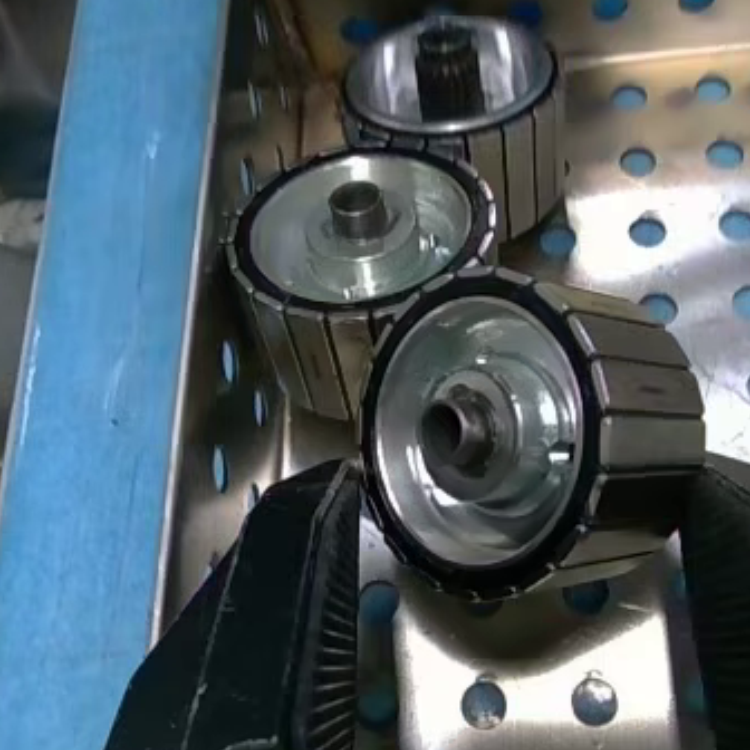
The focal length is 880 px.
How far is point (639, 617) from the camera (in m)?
0.115
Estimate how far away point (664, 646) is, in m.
0.113
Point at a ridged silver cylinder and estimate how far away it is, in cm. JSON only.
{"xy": [637, 391], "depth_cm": 9.7}
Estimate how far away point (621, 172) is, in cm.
14.8
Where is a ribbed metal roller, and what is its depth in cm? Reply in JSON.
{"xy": [532, 409], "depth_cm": 10.0}
